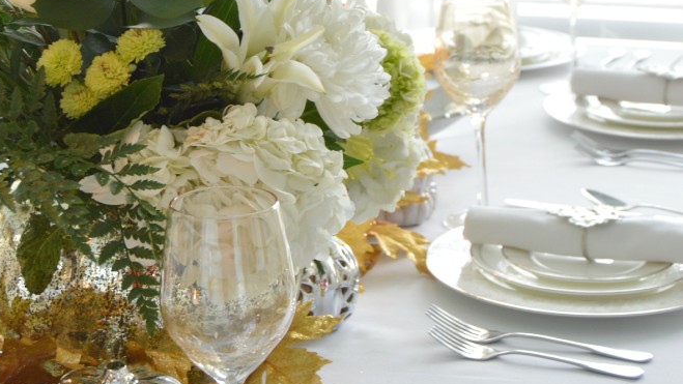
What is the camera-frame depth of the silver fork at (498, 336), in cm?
103.5
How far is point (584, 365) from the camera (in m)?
1.007
